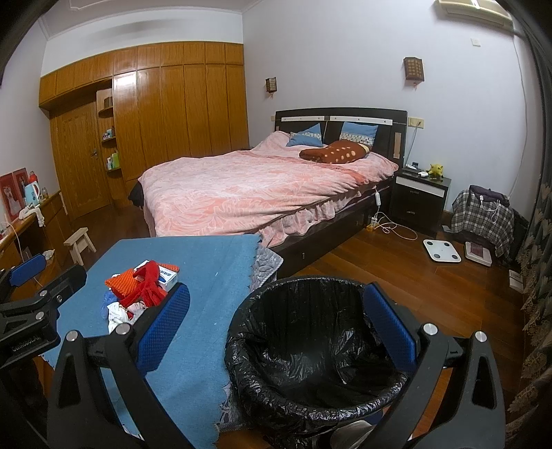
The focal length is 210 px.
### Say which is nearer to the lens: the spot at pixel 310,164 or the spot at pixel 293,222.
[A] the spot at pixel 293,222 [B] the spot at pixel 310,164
A

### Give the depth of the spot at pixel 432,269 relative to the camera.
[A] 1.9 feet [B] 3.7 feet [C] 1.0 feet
B

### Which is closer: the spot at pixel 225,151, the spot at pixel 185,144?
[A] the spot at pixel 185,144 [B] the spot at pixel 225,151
A

